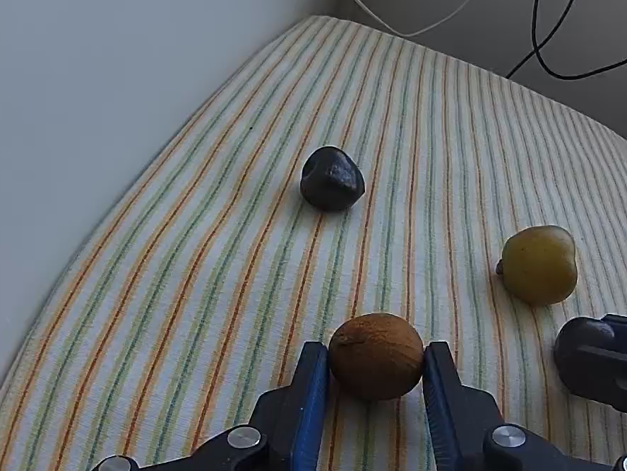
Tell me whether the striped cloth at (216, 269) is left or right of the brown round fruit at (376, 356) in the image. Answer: left
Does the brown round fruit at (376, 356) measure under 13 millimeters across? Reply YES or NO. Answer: NO
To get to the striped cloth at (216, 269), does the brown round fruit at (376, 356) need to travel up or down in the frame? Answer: up
